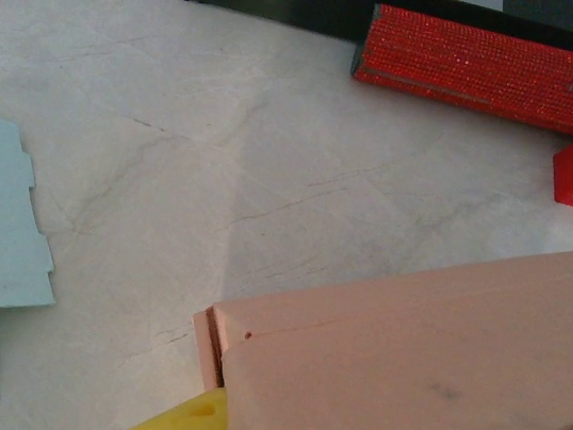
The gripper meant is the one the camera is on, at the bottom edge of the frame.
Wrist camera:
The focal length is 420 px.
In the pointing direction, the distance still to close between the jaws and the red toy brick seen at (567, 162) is 16 cm.
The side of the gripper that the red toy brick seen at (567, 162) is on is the right.
